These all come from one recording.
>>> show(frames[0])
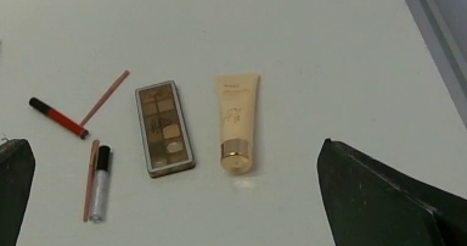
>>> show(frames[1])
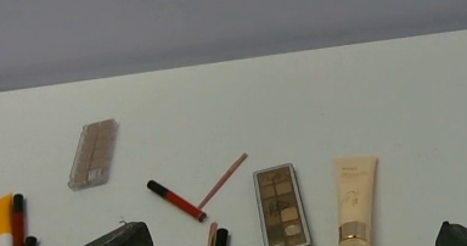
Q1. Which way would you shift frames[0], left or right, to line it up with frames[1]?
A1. right

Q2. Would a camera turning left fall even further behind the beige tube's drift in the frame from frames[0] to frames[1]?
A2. yes

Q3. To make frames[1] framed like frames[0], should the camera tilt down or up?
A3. down

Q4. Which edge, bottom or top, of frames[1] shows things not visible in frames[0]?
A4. top

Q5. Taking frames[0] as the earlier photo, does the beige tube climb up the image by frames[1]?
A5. no

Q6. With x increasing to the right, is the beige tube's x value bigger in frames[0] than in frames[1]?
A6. no

